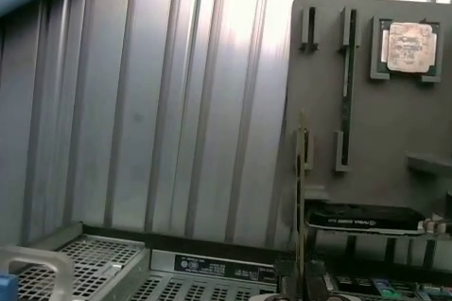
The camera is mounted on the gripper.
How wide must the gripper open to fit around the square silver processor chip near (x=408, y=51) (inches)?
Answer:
1.9 inches
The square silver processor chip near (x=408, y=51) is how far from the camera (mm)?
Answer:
333 millimetres
